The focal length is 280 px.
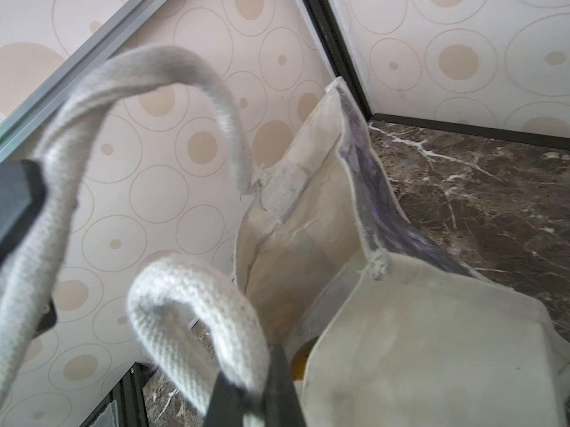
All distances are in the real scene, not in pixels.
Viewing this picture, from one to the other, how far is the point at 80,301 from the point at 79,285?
31mm

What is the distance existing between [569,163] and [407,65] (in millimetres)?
267

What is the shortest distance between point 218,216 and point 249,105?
217mm

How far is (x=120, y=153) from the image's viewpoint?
42.7cm

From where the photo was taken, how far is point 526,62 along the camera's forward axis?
0.399 meters

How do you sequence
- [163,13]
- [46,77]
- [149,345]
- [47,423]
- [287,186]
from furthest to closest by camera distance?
[47,423] → [163,13] → [46,77] → [287,186] → [149,345]

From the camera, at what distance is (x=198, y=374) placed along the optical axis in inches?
3.21

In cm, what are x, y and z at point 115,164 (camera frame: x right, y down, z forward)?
(-27.8, -7.5, 42.8)

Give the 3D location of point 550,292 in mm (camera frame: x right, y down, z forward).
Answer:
(279, 77, 333)

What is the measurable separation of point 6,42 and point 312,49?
497 mm

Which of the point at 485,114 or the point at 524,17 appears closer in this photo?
the point at 524,17

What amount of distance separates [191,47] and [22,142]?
0.279m

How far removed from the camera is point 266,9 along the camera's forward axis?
19.20 inches

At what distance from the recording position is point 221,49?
0.466 metres

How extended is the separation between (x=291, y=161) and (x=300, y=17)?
0.443 metres

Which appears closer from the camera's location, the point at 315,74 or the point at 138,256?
the point at 138,256

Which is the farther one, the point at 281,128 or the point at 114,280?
the point at 281,128

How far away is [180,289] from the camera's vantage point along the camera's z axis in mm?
74

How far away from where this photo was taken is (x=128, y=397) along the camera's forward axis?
1.740 ft

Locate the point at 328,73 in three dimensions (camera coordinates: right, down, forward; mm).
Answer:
(92, -287, 615)

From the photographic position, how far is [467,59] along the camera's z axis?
1.462ft

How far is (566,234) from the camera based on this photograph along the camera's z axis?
354 millimetres

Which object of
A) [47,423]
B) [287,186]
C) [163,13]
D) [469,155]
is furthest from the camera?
[47,423]
